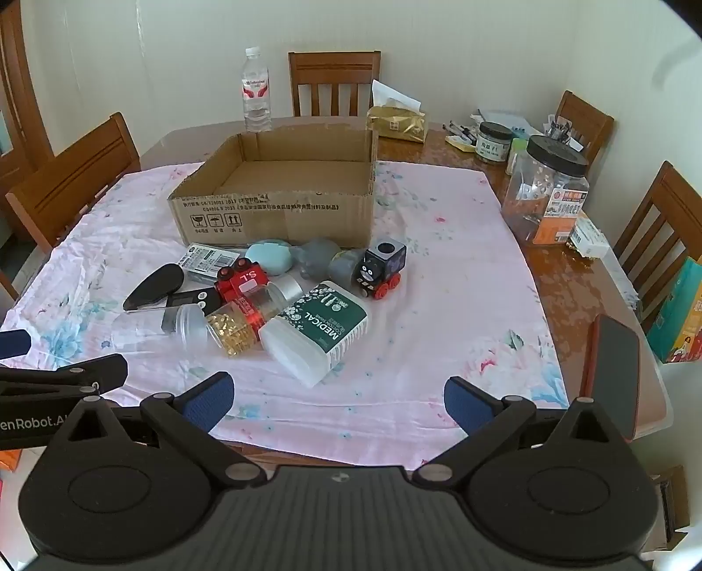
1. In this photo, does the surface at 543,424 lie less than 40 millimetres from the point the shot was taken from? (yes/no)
no
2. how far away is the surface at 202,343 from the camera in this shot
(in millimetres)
Estimated at 298 millimetres.
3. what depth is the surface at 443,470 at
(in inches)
The camera is 2.2 inches from the surface at 443,470.
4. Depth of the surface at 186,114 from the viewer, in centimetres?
It's about 127.1 centimetres away.
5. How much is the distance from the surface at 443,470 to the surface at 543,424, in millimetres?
That's roughly 42 millimetres.
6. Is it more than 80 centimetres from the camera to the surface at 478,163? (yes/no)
no
